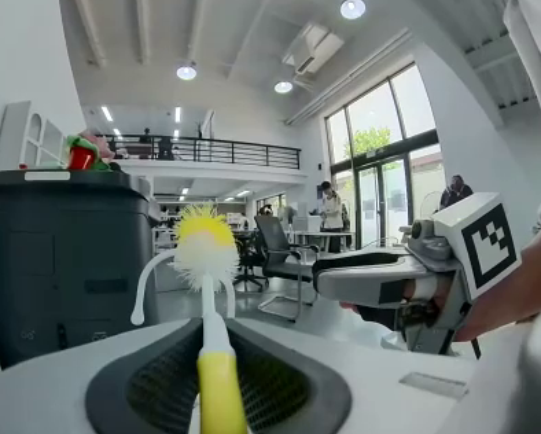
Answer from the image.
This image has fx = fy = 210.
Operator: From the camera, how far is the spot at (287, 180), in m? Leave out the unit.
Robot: 6.843
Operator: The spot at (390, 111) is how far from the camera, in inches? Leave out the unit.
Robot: 185.1
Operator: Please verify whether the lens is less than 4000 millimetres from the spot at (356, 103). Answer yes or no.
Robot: no
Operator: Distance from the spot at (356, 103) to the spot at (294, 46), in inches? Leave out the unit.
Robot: 90.5
